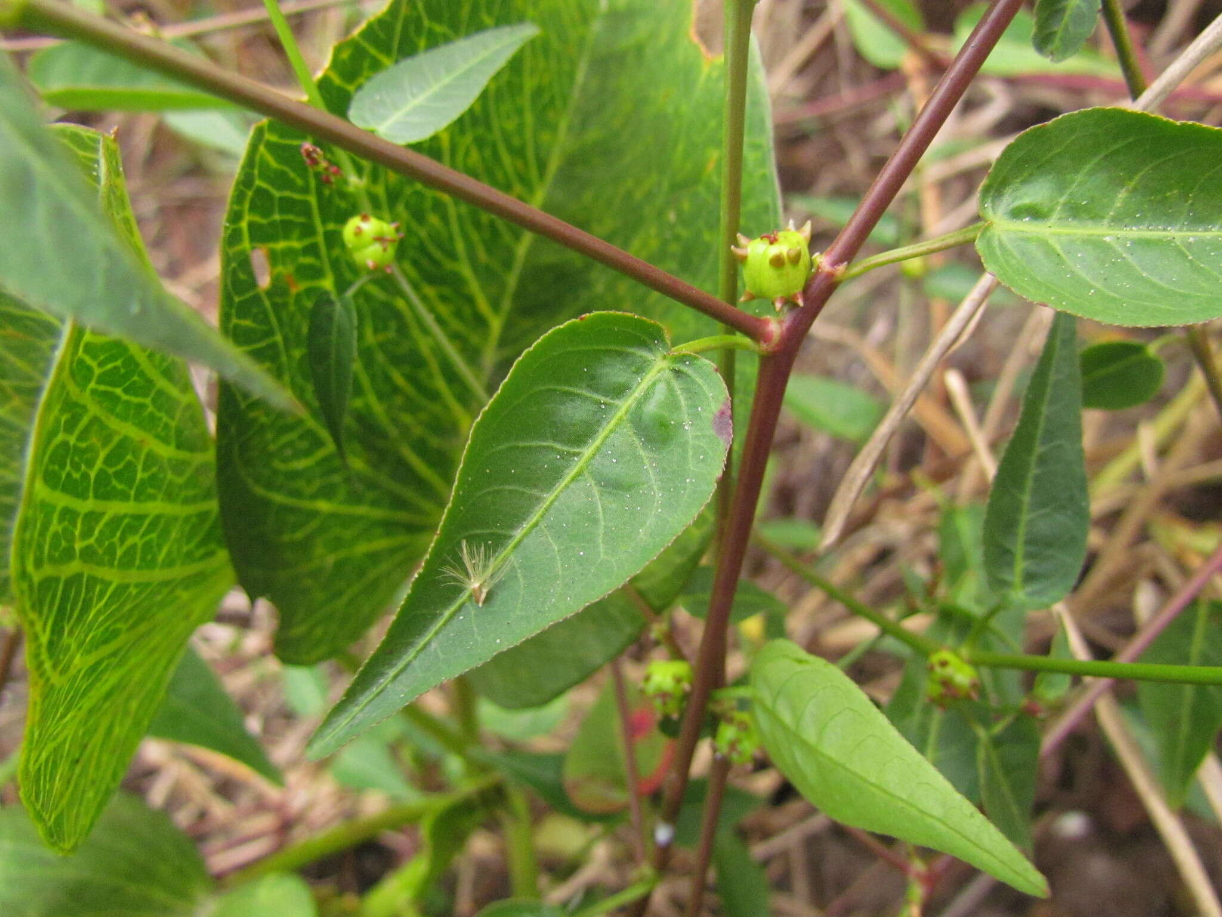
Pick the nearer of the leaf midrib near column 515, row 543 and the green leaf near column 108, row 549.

leaf midrib

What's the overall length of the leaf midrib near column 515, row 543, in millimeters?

38

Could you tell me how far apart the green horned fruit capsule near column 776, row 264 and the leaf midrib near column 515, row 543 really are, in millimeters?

28

